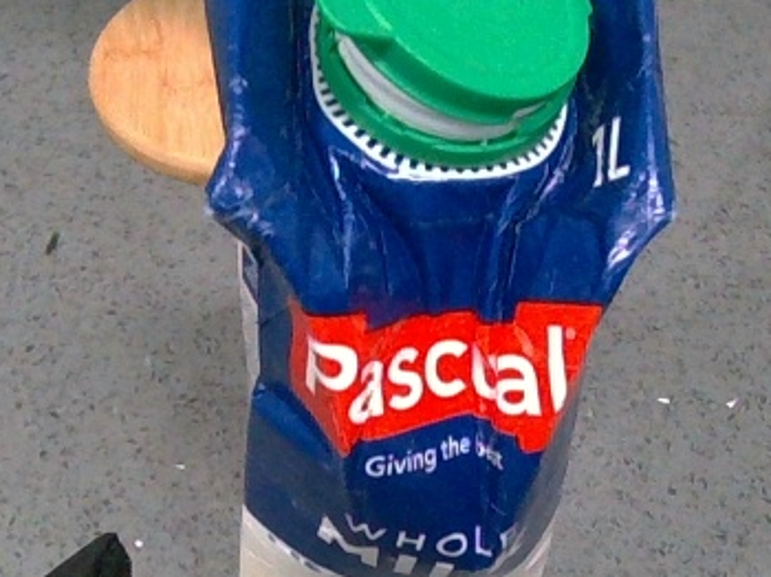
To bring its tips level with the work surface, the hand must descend 15.4 centimeters.
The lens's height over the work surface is 24.8 centimeters.
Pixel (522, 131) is 18.3 centimeters above the work surface.
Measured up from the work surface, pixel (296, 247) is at 17.7 centimeters.
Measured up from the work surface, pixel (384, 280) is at 17.0 centimeters.
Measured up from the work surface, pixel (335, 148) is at 18.0 centimeters.
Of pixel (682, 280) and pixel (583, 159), pixel (583, 159) is higher.
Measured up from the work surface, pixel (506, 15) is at 19.2 centimeters.
